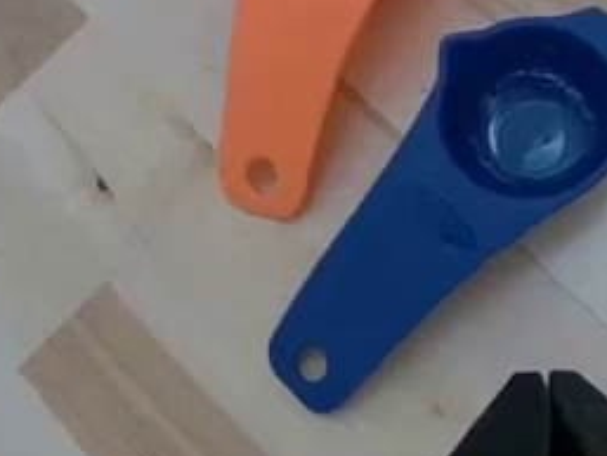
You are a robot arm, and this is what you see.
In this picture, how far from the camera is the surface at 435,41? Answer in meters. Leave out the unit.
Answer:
0.24
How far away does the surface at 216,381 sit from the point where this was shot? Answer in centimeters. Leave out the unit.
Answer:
23
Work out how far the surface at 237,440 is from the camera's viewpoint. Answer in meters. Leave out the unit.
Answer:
0.23
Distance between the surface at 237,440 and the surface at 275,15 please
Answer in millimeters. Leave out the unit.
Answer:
120
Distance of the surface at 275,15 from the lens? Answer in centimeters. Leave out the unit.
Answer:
22
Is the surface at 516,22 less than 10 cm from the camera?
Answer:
No.
